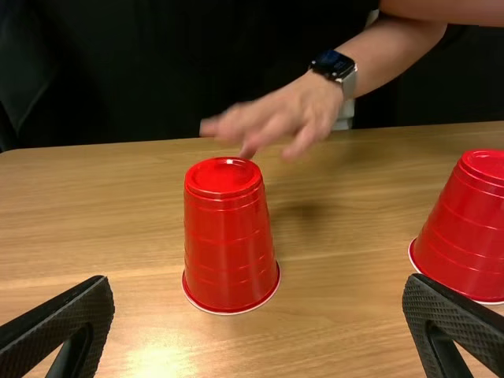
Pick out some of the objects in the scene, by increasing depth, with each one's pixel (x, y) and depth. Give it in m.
- red plastic cup: [231, 267]; 0.251 m
- red plastic cup: [460, 246]; 0.278 m
- black smartwatch: [335, 66]; 0.338 m

